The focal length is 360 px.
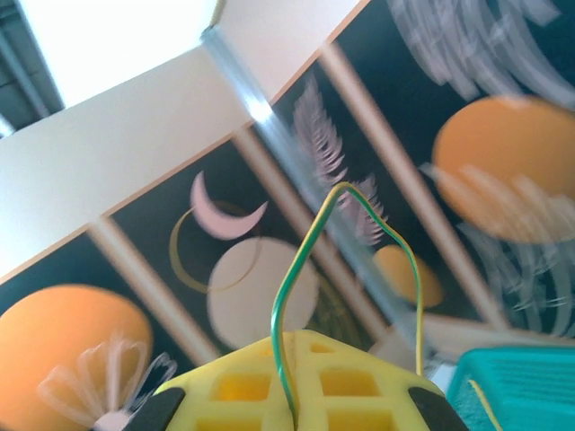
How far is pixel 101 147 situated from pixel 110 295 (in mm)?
283

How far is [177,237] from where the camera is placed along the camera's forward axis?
0.722 meters

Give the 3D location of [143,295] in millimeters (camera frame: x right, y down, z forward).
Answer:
(-278, 148, 683)

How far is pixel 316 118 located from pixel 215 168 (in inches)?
9.46

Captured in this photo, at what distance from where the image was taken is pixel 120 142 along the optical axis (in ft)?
2.275

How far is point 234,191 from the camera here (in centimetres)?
78.1

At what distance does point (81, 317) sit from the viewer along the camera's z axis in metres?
0.636

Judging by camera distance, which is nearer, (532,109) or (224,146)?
(532,109)

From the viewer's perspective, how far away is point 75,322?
2.073ft

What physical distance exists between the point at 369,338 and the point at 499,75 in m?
0.661

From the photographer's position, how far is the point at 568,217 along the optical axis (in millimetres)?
455

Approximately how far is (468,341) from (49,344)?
2.754 feet

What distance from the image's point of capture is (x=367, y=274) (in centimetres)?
88.3

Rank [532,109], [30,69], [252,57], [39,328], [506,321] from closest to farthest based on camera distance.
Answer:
[532,109], [39,328], [506,321], [252,57], [30,69]

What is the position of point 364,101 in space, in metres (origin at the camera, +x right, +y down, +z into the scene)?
(0.129, -0.197, 0.593)

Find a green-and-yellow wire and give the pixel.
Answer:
[347, 188]

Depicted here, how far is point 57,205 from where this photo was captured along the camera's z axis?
63.7cm
